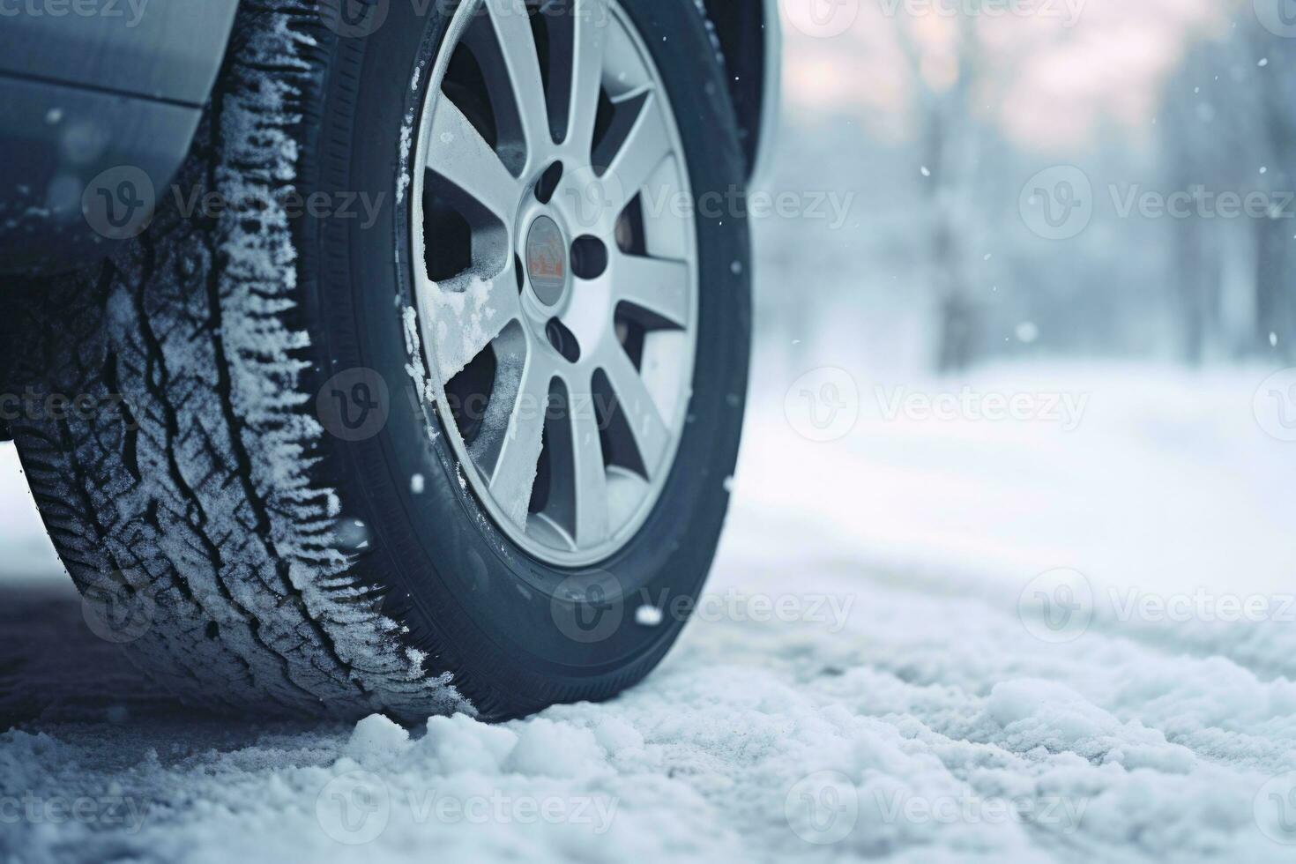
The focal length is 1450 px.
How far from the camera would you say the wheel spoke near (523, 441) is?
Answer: About 108.3 centimetres.
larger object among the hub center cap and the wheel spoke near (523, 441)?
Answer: The wheel spoke.
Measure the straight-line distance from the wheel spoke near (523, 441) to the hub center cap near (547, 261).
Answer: About 14.9 centimetres.
